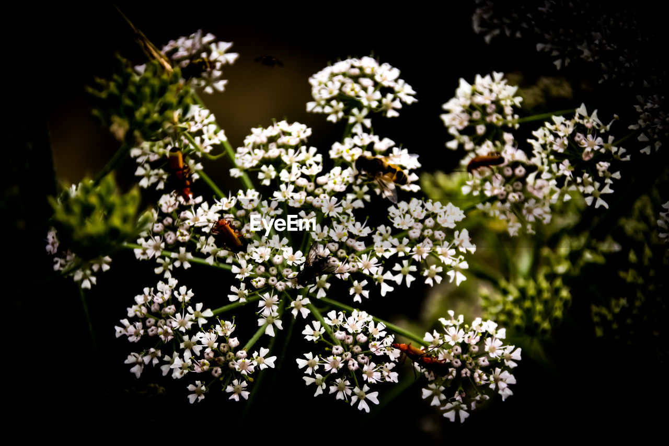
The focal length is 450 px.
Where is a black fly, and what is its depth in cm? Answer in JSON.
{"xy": [316, 264], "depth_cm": 8.9}
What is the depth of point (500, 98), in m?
0.106
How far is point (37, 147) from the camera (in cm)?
9.3
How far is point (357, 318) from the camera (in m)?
0.088
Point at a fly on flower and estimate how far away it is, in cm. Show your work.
Location: (381, 174)
Edge pixels: (358, 157), (396, 191)
Span in the image = √((396 - 358)² + (191 - 157)²) = 51 px
True span ≈ 1.1 cm
Distance from the camera = focal length · true span / span in the image = 450 · 1.1 / 51 = 9.7 cm
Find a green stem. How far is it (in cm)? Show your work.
Location: (189, 260)
Edge pixels: (122, 243), (231, 267)
Span in the image = √((231 - 122)² + (267 - 243)²) = 112 px
True span ≈ 2.3 cm
Distance from the camera = focal length · true span / span in the image = 450 · 2.3 / 112 = 9.2 cm
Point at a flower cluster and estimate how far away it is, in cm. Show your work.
Location: (281, 255)
Edge pixels: (101, 112), (512, 376)
Span in the image = √((512 - 101)² + (376 - 112)²) = 488 px
True span ≈ 10.2 cm
Distance from the camera = focal length · true span / span in the image = 450 · 10.2 / 488 = 9.4 cm
